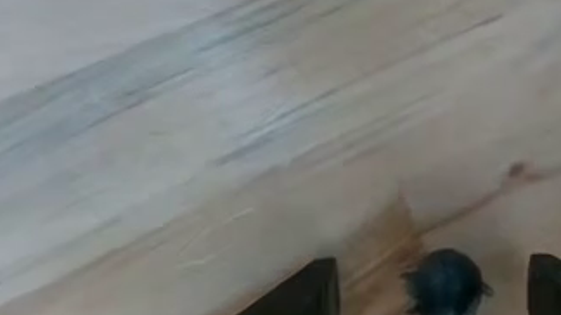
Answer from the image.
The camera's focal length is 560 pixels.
Q: How much is the distance from the point at (206, 241) to the point at (438, 288)?
Options: 3.0 centimeters | 4.6 centimeters
A: 4.6 centimeters
Q: At what distance from the camera does the point at (167, 284) appear?
Options: 22.3 centimeters | 11.4 centimeters
A: 11.4 centimeters
Q: What distance is the point at (343, 108) from the camera at?
Options: 16.3 centimeters | 11.2 centimeters | 7.6 centimeters | 5.2 centimeters
A: 11.2 centimeters
Q: Estimate the true distance between the point at (167, 284) and the point at (177, 153).
Options: 8.9 centimeters | 5.9 centimeters | 2.6 centimeters | 3.9 centimeters
A: 2.6 centimeters
